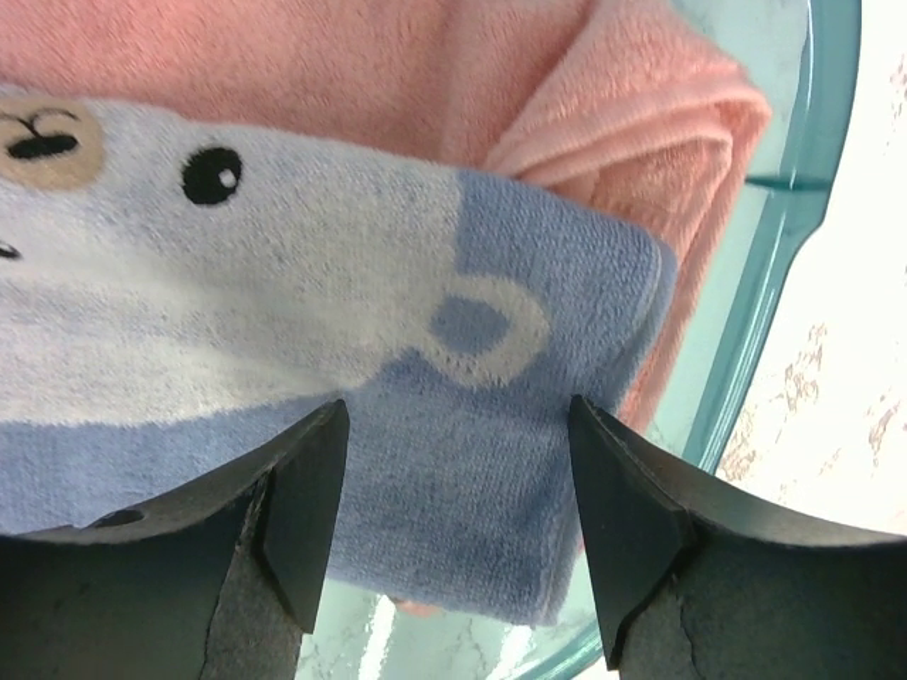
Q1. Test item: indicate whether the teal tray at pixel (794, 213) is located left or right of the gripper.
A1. right

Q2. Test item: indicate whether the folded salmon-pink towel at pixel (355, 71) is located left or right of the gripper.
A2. left

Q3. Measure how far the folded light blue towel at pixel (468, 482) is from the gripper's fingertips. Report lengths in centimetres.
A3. 2.4

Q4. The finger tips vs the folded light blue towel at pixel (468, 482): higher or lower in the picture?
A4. higher

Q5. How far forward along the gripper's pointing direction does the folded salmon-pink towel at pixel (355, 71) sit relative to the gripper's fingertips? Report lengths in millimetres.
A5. 82

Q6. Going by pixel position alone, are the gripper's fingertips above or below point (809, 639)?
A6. above

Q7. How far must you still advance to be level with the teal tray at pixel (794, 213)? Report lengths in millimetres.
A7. 114

